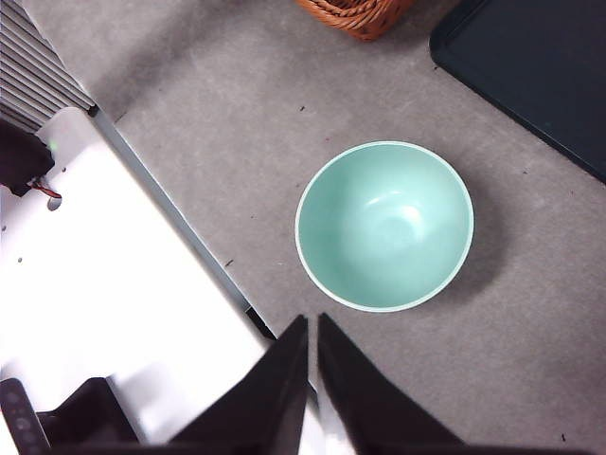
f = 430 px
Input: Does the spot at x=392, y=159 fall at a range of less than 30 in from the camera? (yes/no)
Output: Yes
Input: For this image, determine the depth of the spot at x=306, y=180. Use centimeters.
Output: That's 37.7 cm.
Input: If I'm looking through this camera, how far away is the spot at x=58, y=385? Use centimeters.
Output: The spot at x=58, y=385 sits about 39.0 cm away.
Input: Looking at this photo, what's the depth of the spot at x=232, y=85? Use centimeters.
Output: Roughly 43.2 cm from the viewpoint.
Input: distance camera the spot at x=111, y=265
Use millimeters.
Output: It's roughly 412 mm from the lens.
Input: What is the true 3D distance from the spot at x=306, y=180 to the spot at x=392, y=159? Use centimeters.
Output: Estimated: 9.1 cm.
